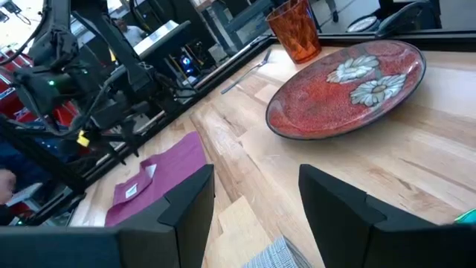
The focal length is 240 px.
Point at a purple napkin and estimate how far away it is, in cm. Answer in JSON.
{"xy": [167, 167], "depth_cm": 51.3}
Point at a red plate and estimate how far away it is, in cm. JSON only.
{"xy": [351, 86], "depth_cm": 34.9}
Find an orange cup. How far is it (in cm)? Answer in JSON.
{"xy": [290, 19], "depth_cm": 48.9}
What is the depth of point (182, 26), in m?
1.21
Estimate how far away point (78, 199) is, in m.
0.69
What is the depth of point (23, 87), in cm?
37.4
